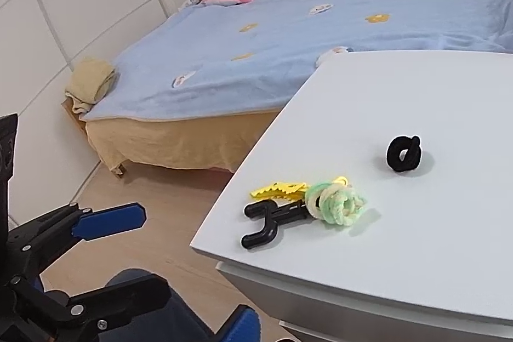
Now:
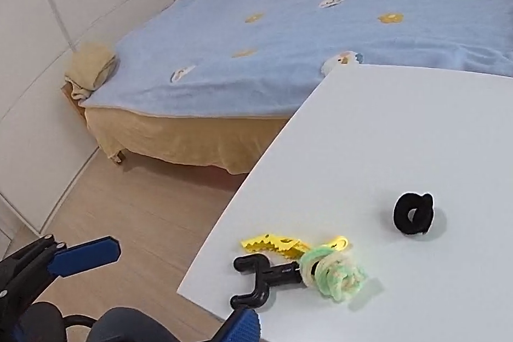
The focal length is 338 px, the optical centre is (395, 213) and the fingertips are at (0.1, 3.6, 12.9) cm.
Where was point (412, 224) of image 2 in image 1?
[403, 163]
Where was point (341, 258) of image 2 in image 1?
[342, 188]
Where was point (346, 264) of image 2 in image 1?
[346, 191]
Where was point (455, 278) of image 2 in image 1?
[444, 202]
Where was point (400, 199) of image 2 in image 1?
[392, 143]
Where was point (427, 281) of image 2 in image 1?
[419, 206]
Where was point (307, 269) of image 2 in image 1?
[312, 201]
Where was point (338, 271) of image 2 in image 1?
[339, 194]
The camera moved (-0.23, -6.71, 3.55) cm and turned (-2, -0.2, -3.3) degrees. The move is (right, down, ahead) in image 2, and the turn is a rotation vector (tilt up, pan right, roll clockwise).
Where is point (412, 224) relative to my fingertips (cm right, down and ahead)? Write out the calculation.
Same point in image 1: (403, 163)
Lens distortion: small
With the camera's turn undone = (403, 163) rotated by (2, 0.2, 3.3) degrees = (407, 151)
Shift in y = 151 - 224 = -73 px
Pixels from centre = 151 - 213 = -62 px
Depth = (focal length * move down - pixels from centre * move ahead) / shift = (338 * (-6.71) - (-62) * 3.55) / (-73) = (-2267.98 - (-220.1)) / (-73) = -2047.88 / (-73) = 28.1 cm
Right of the camera = (x - centre x) * depth / focal length = (412 - 395) * 28.1 / 338 = 1.4 cm
Down from the camera = (y - centre y) * depth / focal length = (224 - 213) * 28.1 / 338 = 0.9 cm
From the fingertips = (right, down, depth) - fingertips = (1.4, 0.9, 28.1) - (0.1, 3.6, 12.9) = (1.3, -2.7, 15.2) cm
Between the fingers? no
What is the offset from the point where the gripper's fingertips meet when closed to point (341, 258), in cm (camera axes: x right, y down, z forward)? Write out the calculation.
Same point in image 1: (342, 188)
Lens distortion: small
With the camera's turn undone = (342, 188) rotated by (2, 0.2, 3.3) degrees = (345, 173)
Shift in y = 173 - 258 = -85 px
Pixels from centre = 173 - 213 = -40 px
Depth = (focal length * move down - pixels from centre * move ahead) / shift = (338 * (-6.71) - (-40) * 3.55) / (-85) = (-2267.98 - (-142)) / (-85) = -2125.98 / (-85) = 25.0 cm
Right of the camera = (x - centre x) * depth / focal length = (341 - 395) * 25.0 / 338 = -4.0 cm
Down from the camera = (y - centre y) * depth / focal length = (258 - 213) * 25.0 / 338 = 3.3 cm
From the fingertips = (right, down, depth) - fingertips = (-4.0, 3.3, 25.0) - (0.1, 3.6, 12.9) = (-4.1, -0.3, 12.1) cm
Between the fingers? no
